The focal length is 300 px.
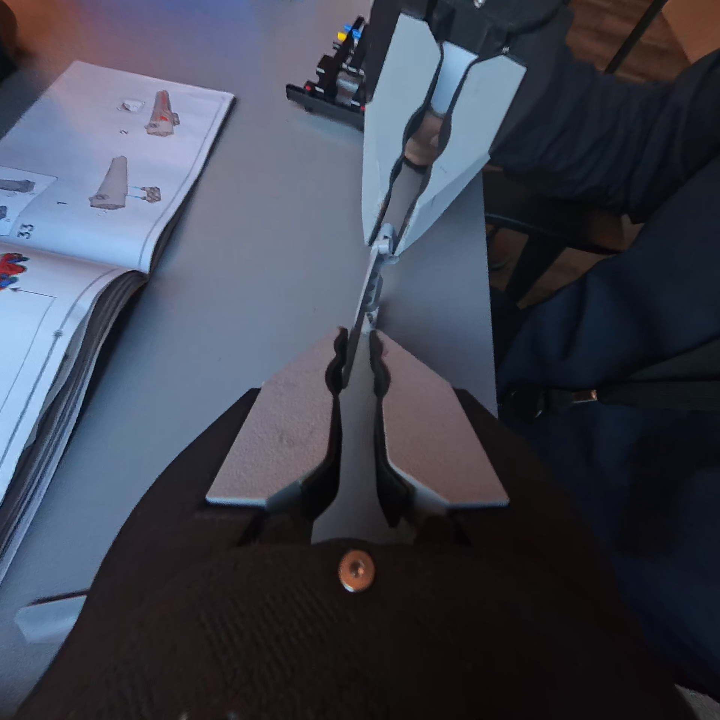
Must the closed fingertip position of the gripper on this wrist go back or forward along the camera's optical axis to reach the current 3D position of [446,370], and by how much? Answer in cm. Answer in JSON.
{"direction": "forward", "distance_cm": 3.8}

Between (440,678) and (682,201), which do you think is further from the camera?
(682,201)

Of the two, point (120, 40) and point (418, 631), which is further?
point (120, 40)

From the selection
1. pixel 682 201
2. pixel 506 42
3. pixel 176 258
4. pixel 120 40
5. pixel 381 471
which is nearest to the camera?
pixel 381 471

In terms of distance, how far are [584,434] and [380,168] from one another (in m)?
0.216

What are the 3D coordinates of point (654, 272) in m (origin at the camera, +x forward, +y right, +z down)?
(0.211, 0.205, -0.061)

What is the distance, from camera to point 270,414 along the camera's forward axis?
0.086m

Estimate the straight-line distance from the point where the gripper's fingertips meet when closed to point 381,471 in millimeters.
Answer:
88

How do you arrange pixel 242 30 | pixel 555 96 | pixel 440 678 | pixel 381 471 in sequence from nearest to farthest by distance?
1. pixel 440 678
2. pixel 381 471
3. pixel 555 96
4. pixel 242 30

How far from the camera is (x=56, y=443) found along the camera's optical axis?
0.455 ft

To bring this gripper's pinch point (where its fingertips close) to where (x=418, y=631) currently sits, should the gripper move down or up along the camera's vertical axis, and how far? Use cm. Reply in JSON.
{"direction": "down", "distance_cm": 5.4}

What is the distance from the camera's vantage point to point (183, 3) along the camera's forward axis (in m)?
0.309

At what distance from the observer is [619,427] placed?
0.644ft

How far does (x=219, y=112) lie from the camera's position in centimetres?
24.7

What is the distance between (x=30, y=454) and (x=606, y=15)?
4.554 m

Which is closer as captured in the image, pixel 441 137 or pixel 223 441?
pixel 223 441

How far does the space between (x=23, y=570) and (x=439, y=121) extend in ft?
0.994

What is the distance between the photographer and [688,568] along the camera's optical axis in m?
0.150

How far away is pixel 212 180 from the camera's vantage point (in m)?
0.221

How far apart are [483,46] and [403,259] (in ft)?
0.368

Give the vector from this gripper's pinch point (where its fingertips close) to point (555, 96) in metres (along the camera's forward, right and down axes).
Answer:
(0.092, 0.159, -0.198)

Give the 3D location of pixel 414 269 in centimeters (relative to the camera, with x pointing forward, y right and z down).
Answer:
(21.9, 4.0, -6.5)

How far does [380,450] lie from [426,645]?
39 millimetres

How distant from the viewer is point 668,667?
0.602 feet

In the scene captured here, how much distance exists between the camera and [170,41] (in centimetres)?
28.0

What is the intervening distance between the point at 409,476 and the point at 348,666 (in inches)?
1.35

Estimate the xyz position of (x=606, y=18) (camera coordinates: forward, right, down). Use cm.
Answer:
(260.9, 213.0, -295.3)
